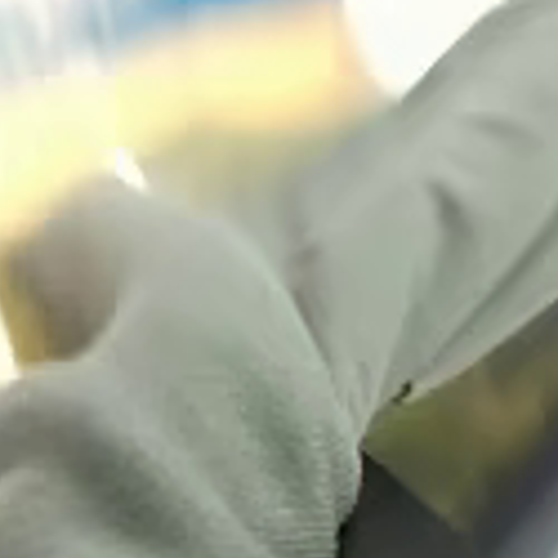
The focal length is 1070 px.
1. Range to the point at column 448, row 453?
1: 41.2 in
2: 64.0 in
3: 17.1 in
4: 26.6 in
4
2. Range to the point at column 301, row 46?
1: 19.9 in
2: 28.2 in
2
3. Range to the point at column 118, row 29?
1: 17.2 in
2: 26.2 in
2
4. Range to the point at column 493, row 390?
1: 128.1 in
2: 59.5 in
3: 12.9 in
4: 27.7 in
4
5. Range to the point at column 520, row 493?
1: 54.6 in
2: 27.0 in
2
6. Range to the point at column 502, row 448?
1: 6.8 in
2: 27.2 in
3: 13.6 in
2
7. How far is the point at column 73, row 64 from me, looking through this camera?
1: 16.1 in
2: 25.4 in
2
